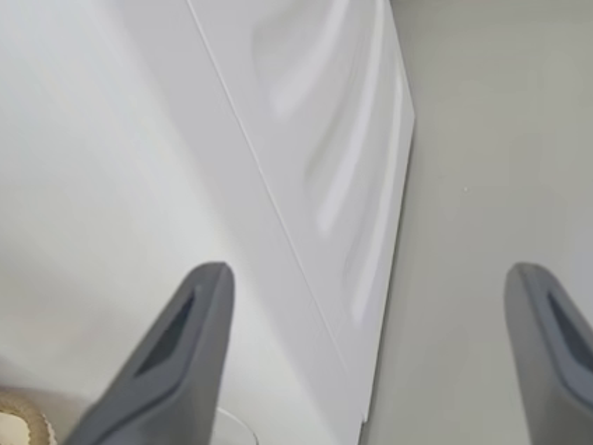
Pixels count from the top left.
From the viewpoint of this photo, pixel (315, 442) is 40.9 cm away.
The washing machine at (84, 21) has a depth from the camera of 23.2 cm.
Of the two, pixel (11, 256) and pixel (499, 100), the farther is pixel (499, 100).
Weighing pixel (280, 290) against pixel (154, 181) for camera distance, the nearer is pixel (154, 181).
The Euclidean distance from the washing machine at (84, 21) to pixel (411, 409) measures 34.0 cm.
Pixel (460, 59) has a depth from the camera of 77.5 cm.
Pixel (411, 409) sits 46.7 cm from the camera.
